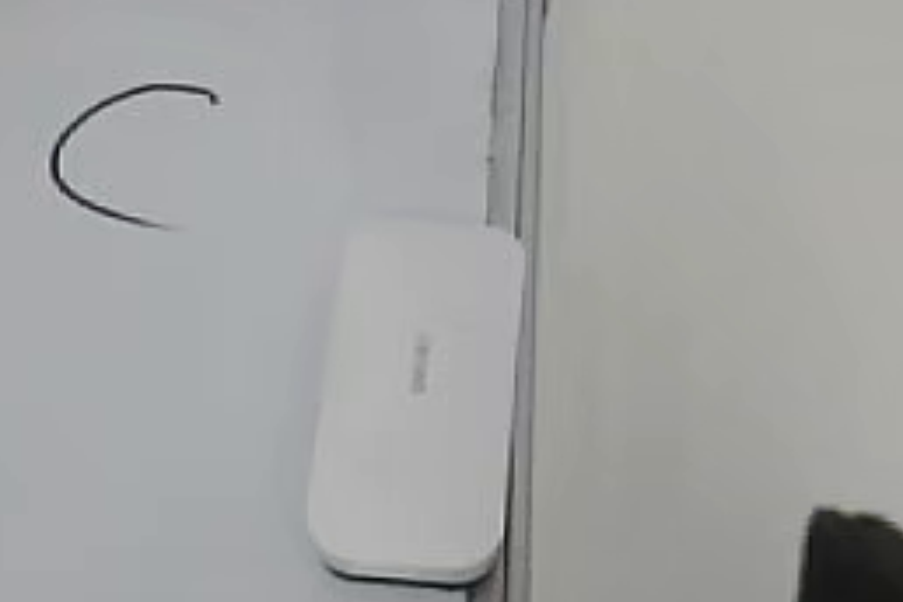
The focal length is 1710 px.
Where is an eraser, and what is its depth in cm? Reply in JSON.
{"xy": [418, 400], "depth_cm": 55.1}
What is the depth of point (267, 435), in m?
0.571
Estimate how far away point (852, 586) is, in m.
0.107
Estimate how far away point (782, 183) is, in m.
0.638
